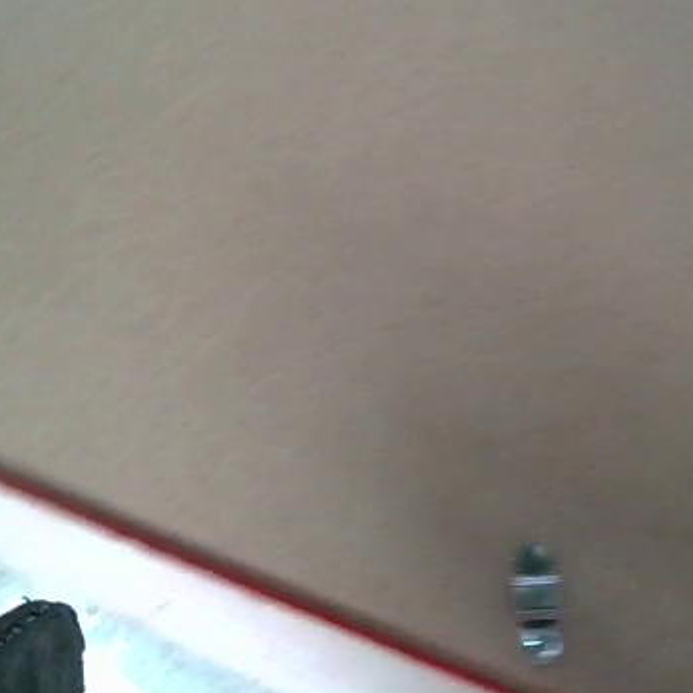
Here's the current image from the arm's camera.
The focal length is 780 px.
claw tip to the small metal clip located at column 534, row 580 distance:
79 millimetres
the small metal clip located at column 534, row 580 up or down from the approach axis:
down
